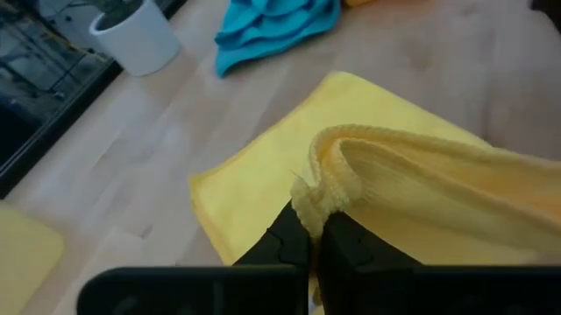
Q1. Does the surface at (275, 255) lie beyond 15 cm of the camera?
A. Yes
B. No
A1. B.

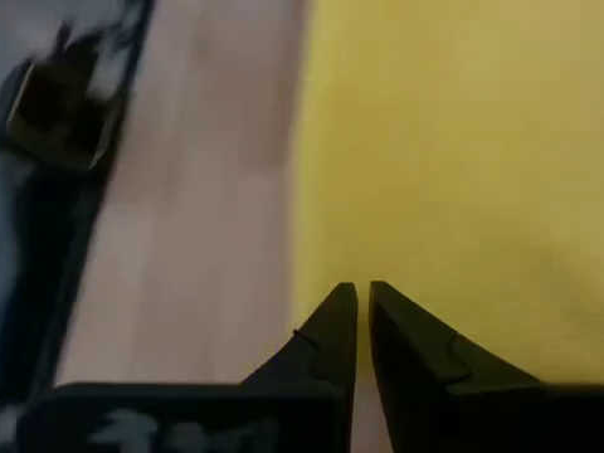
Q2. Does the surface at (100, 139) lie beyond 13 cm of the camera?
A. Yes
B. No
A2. A.

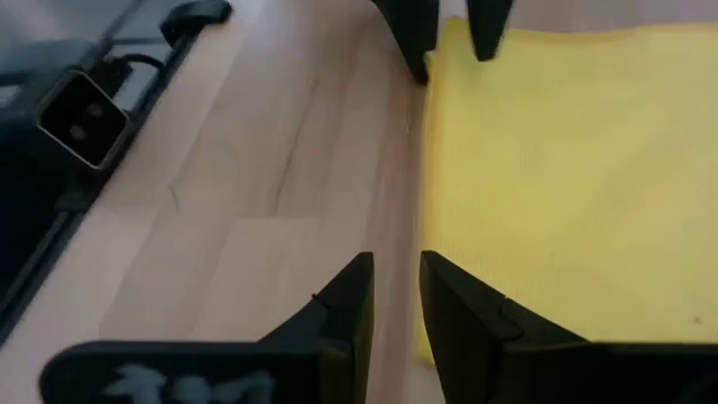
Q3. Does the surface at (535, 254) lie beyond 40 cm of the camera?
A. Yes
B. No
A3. B.

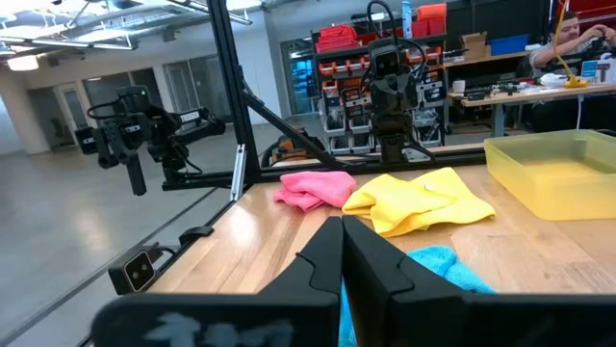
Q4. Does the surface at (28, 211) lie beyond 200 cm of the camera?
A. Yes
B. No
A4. A.

